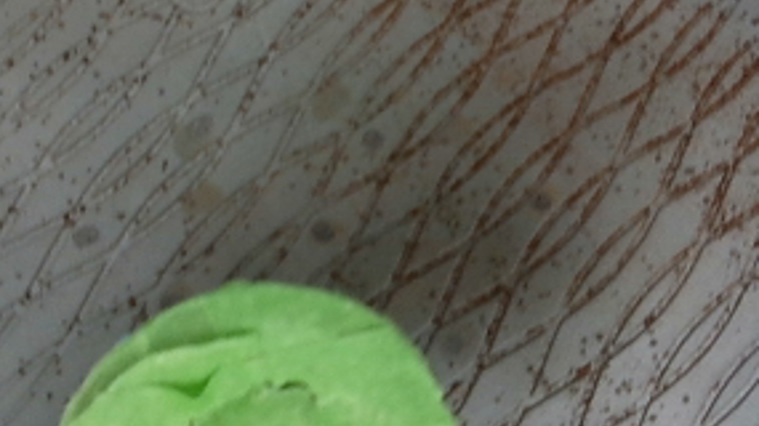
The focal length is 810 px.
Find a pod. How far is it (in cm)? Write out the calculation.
Location: (259, 366)
Endpoints: (94, 364), (427, 364)
Span in the image = 427 − 94 = 333 px
Real span ≈ 4.1 cm
Distance = focal length × real span ÷ span in the image = 810 × 4.1 ÷ 333 = 10.0 cm
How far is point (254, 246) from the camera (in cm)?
14.3
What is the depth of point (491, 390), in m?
0.141
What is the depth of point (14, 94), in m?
0.146
